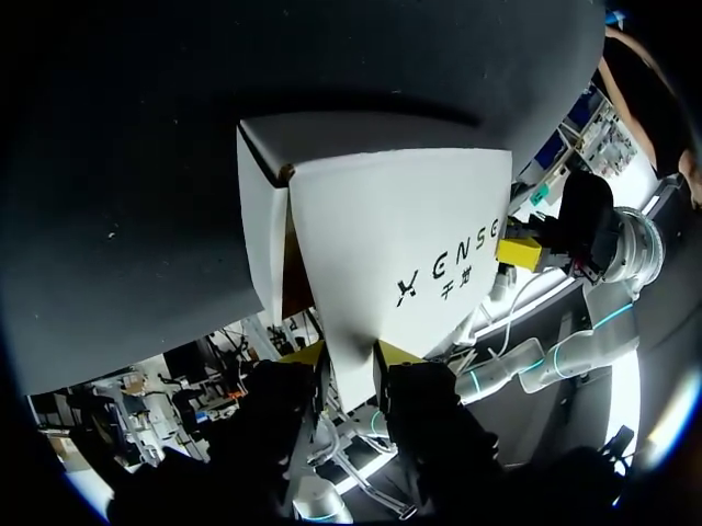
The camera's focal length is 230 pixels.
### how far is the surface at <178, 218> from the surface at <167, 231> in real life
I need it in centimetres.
1.0

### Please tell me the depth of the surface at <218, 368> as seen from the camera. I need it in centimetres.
118.7

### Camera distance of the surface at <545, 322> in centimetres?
335.2

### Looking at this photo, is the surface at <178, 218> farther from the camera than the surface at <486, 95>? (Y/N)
N

